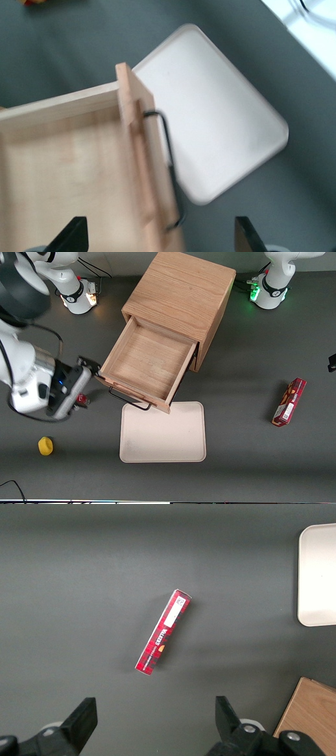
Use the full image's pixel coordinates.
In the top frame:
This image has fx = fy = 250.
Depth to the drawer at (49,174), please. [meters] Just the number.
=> 0.401
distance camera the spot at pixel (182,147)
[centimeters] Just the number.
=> 61.1
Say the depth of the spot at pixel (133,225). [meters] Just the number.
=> 0.356
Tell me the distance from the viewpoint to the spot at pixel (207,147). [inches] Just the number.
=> 23.5
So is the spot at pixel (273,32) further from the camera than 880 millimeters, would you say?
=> no
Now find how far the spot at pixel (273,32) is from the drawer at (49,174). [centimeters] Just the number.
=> 57.0
